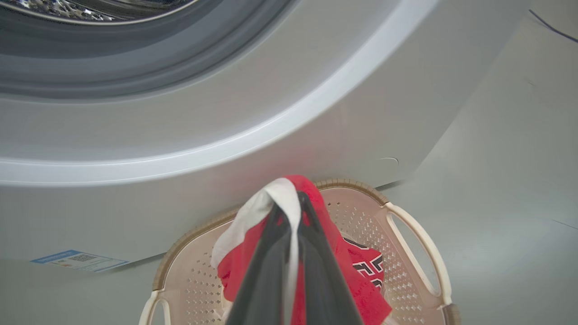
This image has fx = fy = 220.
Tell me which of the spot at x=476, y=312 and the spot at x=452, y=20 sits nearer to the lens. -> the spot at x=452, y=20
Tell me how far into the scene the spot at x=466, y=92 sits, measured from the camera. -> 20.2 cm
which is deeper the spot at x=378, y=33 or the spot at x=468, y=266 -> the spot at x=468, y=266
Looking at this photo, what's the depth of the spot at x=512, y=261? -> 38.6 cm
What's the z-distance of the spot at x=472, y=286 from the camera? -> 35.5 cm
